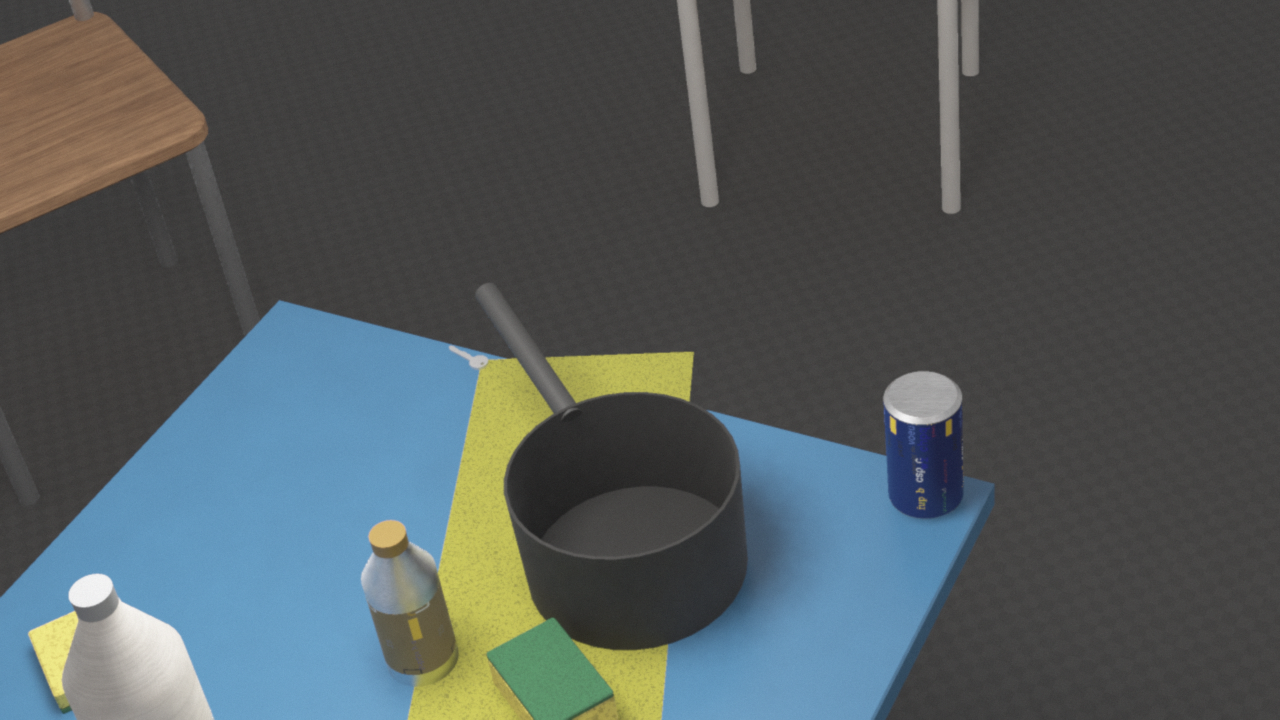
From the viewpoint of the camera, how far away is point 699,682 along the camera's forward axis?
164.8 centimetres

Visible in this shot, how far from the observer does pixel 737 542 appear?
66.27 inches

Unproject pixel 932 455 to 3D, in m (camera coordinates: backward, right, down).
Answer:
(-1.700, 0.248, 0.081)

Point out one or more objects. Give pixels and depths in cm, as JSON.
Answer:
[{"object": "bottle", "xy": [408, 608], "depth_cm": 161.8}, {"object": "pot", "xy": [622, 506], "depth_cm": 180.6}]

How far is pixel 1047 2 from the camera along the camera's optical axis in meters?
3.506

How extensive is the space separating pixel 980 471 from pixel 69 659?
1.523 m

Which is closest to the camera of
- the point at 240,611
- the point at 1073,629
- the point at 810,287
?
the point at 240,611

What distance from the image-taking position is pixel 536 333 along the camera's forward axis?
2986 millimetres

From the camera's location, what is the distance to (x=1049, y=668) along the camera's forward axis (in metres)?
2.400

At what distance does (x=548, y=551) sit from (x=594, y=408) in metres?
0.176

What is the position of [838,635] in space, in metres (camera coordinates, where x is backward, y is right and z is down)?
(-1.668, 0.165, 0.229)

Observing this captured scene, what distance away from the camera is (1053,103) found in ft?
10.745

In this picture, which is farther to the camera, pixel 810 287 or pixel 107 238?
pixel 107 238

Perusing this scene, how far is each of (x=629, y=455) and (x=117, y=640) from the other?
0.557 metres

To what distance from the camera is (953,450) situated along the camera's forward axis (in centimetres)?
170.9

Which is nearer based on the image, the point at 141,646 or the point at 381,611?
the point at 141,646

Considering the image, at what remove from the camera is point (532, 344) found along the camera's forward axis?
1798 millimetres

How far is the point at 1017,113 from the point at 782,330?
0.641 m
